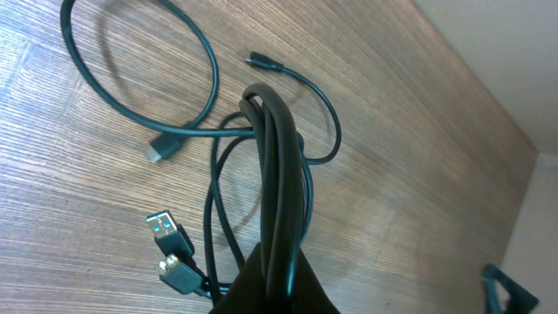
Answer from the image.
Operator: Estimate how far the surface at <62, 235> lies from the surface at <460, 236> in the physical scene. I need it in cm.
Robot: 65.3
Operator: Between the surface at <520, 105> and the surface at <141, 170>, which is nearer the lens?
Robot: surface at <141, 170>
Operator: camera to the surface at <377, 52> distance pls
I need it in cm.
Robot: 38.7
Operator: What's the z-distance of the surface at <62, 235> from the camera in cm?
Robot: 23.5
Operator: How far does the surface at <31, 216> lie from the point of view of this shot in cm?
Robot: 22.3
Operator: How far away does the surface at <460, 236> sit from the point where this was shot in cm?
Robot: 57.1
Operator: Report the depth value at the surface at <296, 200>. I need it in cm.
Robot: 7.2
